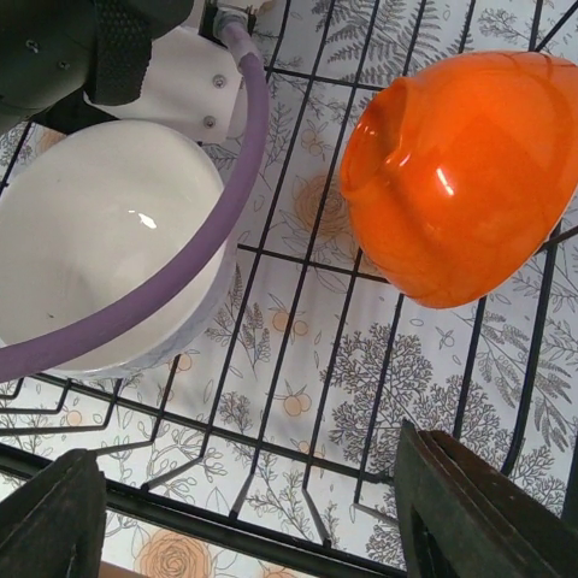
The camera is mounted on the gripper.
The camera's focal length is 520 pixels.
Question: If the robot turns its camera a little to the left, does the orange bowl at 469,147 move toward the middle of the view?
Answer: No.

Question: Reading the photo left to right like a line of English text, do you come to the orange bowl at 469,147 after or before the photo's centre?
Answer: After.

